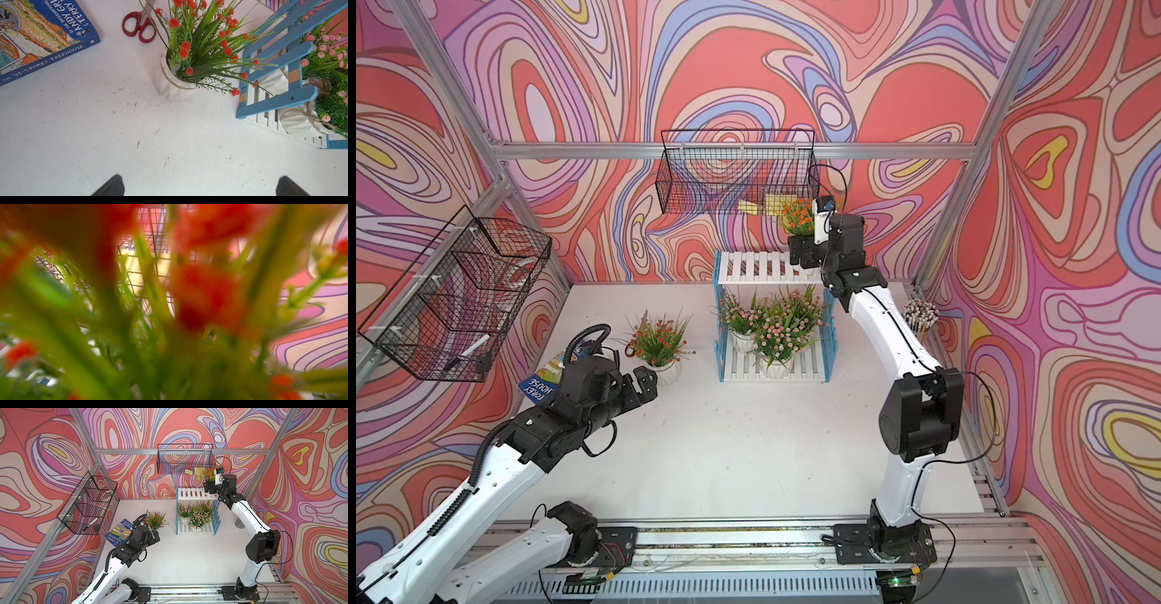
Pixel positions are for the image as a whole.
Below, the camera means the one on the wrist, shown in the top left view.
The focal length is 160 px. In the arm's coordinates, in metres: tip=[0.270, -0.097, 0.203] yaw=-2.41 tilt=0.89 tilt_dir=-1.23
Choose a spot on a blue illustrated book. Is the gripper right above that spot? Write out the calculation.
Blue illustrated book: at (21, 17)
Spot straight below the gripper: (148, 164)
Gap right in the picture: about -0.195 m
Gap up in the picture: about 0.185 m
Picture right, in the arm's axes = (cos(yaw), sin(yaw)) = (cos(-2.41), sin(-2.41)) = (-0.744, -0.668)
Picture up, in the arm's axes = (-sin(yaw), cos(yaw)) = (0.668, -0.744)
Move = gap right * picture right + gap up * picture up = -0.195 * (-0.744, -0.668) + 0.185 * (0.668, -0.744) = (0.269, -0.007) m
Goal = tip + move = (0.270, -0.097) + (0.269, -0.007) = (0.539, -0.104) m
Length of the move = sqrt(0.269^2 + (-0.007)^2) = 0.269 m
Lined up (within 0.02 m)? 0.269 >= 0.02, so no
